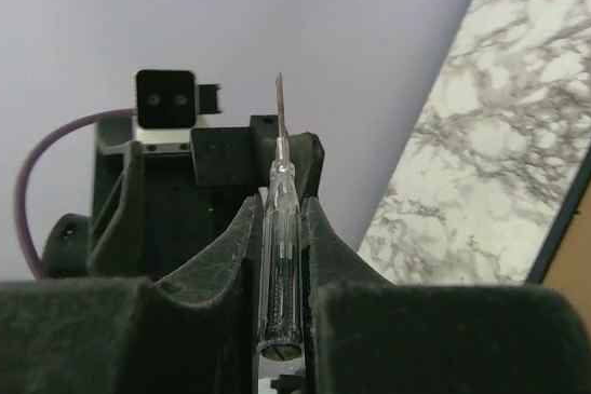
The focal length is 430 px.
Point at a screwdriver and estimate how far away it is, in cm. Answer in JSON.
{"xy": [281, 341], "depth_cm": 9.7}
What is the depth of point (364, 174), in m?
0.80
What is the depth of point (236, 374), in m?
0.07
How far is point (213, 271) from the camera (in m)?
0.08
